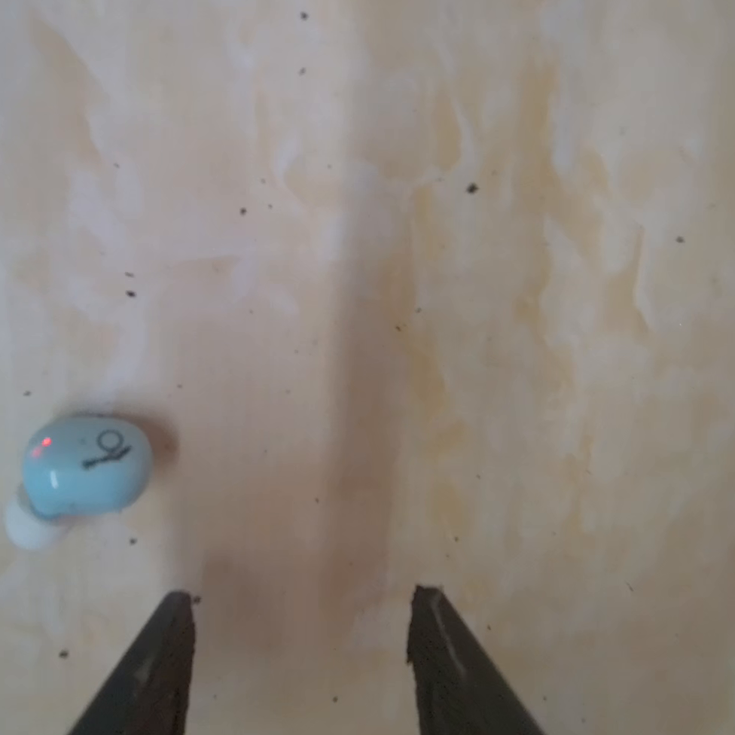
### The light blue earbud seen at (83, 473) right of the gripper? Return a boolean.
False

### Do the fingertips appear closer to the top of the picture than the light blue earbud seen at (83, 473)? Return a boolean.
False

